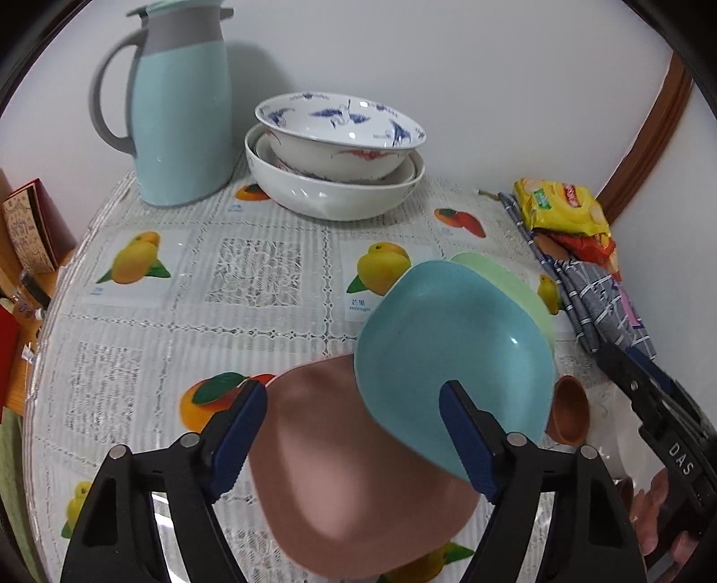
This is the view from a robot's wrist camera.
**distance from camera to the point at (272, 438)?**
15.4 centimetres or so.

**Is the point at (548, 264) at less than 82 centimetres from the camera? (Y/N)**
Y

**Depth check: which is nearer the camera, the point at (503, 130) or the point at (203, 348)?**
The point at (203, 348), it seems.

